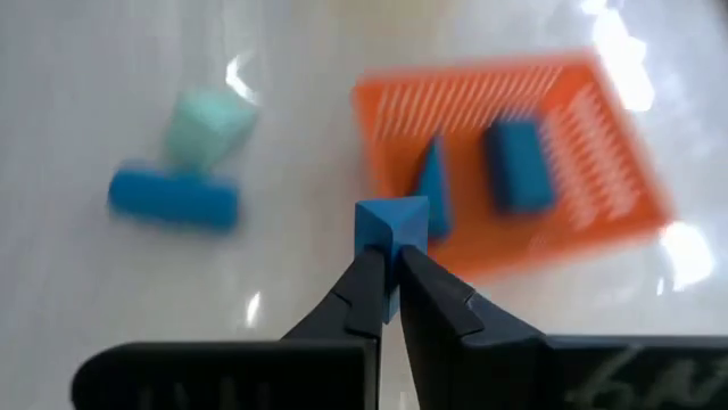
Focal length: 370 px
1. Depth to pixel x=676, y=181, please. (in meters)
0.269 m
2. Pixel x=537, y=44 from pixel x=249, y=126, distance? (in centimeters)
22.8 cm
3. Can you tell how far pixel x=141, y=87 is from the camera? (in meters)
0.234 m
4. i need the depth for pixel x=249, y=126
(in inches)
9.3 in
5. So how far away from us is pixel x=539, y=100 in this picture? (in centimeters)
24.4 cm
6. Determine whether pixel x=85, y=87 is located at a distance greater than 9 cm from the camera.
Yep
